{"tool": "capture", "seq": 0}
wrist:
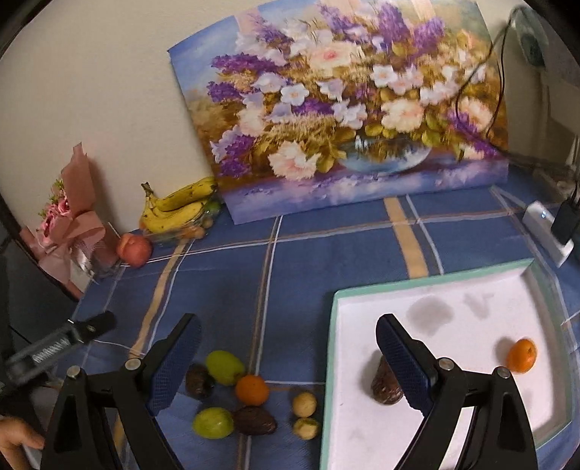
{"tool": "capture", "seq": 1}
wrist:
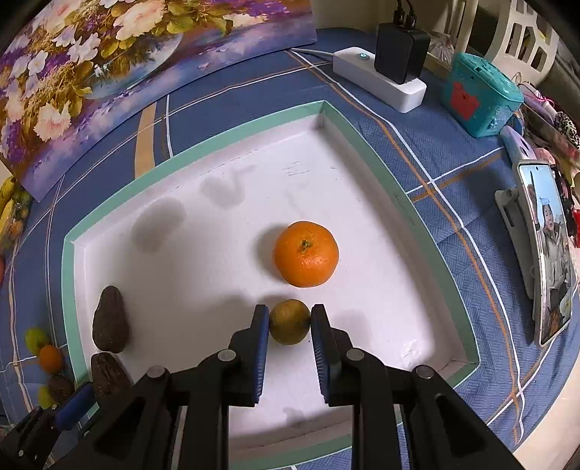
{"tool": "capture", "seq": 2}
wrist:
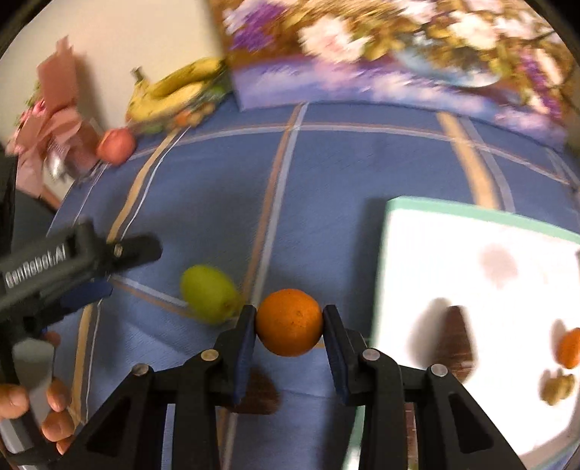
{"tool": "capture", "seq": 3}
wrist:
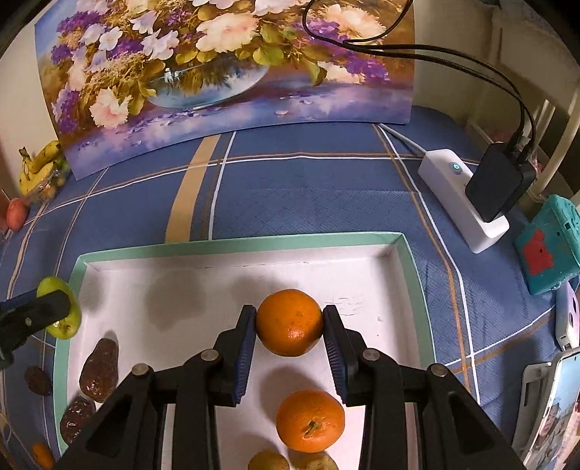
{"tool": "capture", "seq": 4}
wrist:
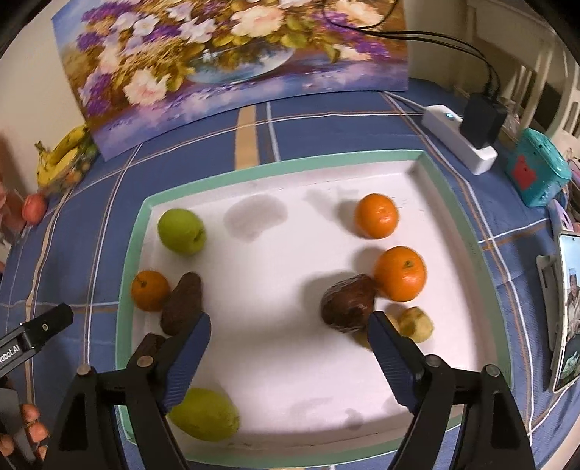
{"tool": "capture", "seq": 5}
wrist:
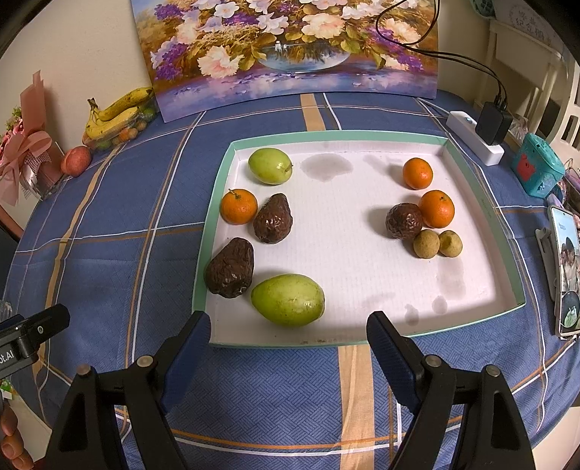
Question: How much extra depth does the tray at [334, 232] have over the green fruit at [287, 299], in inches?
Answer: 2.5

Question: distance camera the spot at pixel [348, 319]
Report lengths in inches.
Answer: 6.7

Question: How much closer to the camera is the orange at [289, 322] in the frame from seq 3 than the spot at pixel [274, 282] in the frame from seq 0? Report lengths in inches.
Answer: 8.7

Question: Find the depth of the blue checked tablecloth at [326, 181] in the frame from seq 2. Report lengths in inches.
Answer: 8.4

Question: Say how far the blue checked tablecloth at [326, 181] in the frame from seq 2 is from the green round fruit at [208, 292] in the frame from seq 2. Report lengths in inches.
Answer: 5.6

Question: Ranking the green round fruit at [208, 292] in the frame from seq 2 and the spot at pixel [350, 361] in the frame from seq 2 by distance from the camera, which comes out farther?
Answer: green round fruit at [208, 292] in the frame from seq 2

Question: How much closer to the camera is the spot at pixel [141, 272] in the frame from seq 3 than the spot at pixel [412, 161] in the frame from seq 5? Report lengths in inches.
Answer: 1.7

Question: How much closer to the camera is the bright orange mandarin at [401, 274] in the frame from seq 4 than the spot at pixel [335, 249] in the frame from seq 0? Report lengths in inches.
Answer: 7.9

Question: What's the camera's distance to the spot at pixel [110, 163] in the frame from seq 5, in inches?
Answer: 14.2

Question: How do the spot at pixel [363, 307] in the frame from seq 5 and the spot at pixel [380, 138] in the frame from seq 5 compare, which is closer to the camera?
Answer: spot at pixel [363, 307] in the frame from seq 5

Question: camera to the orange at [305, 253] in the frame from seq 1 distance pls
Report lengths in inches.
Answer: 4.8

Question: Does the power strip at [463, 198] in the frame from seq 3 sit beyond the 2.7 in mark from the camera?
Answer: yes

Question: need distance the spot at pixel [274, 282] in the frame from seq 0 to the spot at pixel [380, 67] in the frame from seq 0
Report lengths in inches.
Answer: 14.7

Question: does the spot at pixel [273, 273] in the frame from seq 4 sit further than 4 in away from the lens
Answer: yes

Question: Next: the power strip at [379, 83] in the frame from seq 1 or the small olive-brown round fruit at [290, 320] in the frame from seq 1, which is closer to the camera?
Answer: small olive-brown round fruit

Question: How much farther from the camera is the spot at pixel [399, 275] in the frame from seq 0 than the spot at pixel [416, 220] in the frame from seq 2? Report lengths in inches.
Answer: 3.8

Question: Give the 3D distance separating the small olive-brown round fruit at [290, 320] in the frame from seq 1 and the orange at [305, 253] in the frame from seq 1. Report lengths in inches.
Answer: 1.4

